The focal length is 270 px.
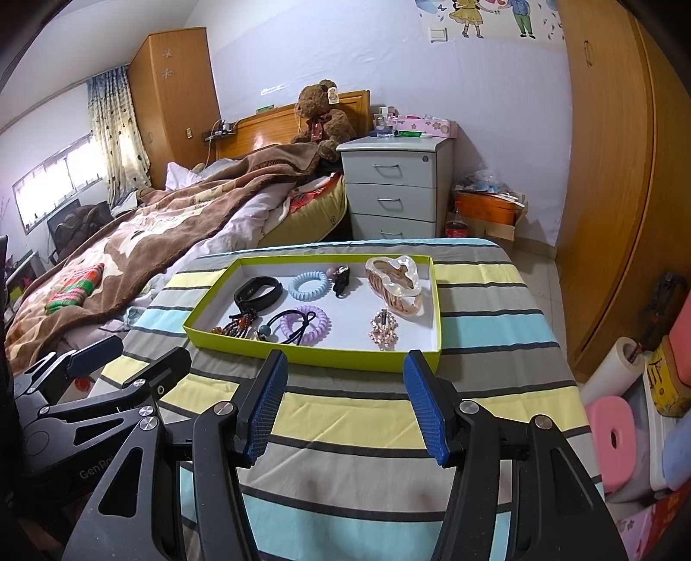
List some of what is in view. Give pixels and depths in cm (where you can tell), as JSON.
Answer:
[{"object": "black elastic cord", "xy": [284, 322]}, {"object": "white nightstand", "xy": [395, 192], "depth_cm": 97.5}]

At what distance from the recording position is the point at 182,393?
0.23m

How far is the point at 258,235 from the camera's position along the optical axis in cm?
78.2

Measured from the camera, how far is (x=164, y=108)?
135.8 cm

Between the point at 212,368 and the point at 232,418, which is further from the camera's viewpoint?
the point at 212,368

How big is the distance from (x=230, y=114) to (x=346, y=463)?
2426mm

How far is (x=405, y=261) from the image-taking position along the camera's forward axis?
11.65 inches

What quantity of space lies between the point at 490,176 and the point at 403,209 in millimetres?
500

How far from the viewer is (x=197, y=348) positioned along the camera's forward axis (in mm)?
282

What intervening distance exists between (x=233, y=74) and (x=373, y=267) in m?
2.28

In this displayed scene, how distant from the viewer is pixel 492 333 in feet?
0.81

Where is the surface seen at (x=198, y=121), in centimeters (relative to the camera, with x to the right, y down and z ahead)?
(-122.1, -140.6, 164.7)

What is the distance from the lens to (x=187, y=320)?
27.5cm

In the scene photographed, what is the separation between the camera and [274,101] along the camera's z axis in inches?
58.15

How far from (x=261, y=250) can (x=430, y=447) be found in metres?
0.44

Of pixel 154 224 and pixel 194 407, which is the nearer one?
pixel 194 407

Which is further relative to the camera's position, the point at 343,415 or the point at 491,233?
the point at 491,233

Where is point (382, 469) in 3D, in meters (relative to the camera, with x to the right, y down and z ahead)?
(0.028, 0.132, 0.162)
